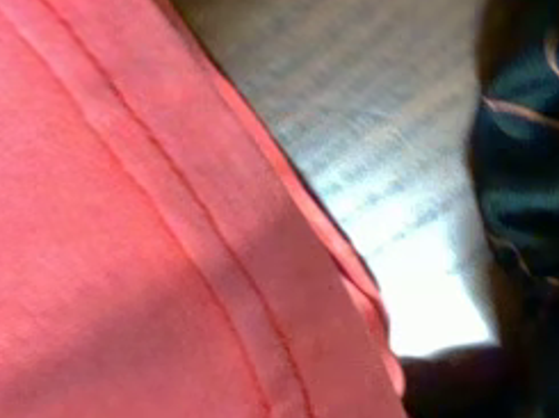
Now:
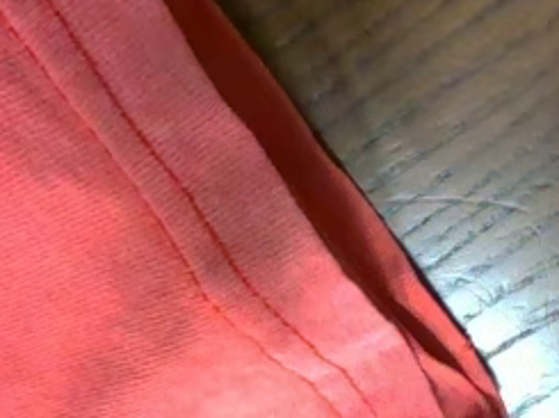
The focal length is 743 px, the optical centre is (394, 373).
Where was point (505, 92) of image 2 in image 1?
[365, 3]
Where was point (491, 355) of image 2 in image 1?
[370, 257]
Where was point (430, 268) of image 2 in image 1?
[309, 173]
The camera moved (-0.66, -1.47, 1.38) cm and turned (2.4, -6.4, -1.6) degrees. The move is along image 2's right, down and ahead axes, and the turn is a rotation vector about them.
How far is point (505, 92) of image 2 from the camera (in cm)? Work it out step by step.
In image 1: (365, 3)
Lens distortion: small
Without the rotation = (365, 3) rotated by (-2.4, 6.4, 1.6) degrees = (458, 41)
Disparity in y = 41 - 92 = -51 px
Pixels from centre = 41 - 373 = -332 px
Depth = (focal length · move down - pixels from centre · move ahead) / disparity = (743 · (-1.47) - (-332) · 1.38) / (-51) = (-1092.21 - (-458.16)) / (-51) = -634.05 / (-51) = 12.4 cm
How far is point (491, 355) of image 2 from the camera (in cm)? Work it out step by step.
In image 1: (370, 257)
Lens distortion: small
Without the rotation = (370, 257) rotated by (-2.4, 6.4, 1.6) degrees = (456, 289)
Disparity in y = 289 - 355 = -66 px
Pixels from centre = 289 - 373 = -84 px
Depth = (focal length · move down - pixels from centre · move ahead) / disparity = (743 · (-1.47) - (-84) · 1.38) / (-66) = (-1092.21 - (-115.92)) / (-66) = -976.29 / (-66) = 14.8 cm
